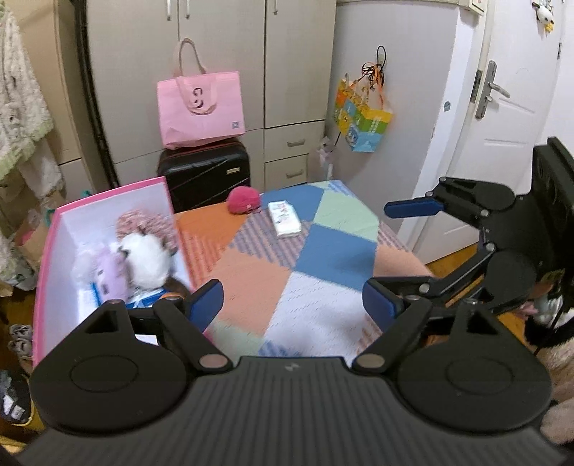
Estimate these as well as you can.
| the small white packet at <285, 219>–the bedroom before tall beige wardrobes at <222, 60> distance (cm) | 81 |
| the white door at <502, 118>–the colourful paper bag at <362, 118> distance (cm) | 61 |
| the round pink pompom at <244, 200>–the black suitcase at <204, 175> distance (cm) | 53 |
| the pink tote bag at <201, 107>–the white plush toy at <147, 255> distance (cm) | 75 |
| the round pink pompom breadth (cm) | 7 |
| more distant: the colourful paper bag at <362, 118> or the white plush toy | colourful paper bag |
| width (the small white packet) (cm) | 5 |
